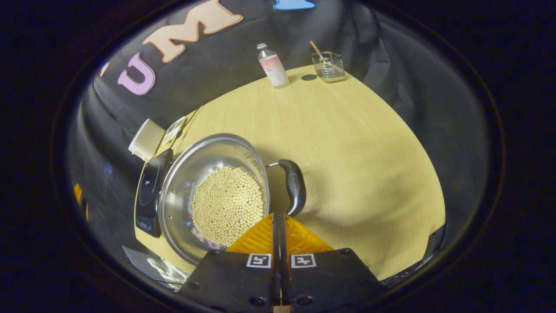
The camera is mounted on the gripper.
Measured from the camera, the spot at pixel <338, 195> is 19.0 cm away.
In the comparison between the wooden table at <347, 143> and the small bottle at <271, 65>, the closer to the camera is the wooden table.
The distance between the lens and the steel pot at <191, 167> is 27.7 cm.
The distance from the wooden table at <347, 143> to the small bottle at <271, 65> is 32.8 cm.
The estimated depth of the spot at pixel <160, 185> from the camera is 30.9 cm.
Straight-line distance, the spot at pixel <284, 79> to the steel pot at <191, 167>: 39.2 cm.
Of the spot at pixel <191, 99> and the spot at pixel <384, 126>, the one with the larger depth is the spot at pixel <191, 99>.
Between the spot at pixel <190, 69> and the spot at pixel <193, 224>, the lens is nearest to the spot at pixel <193, 224>.
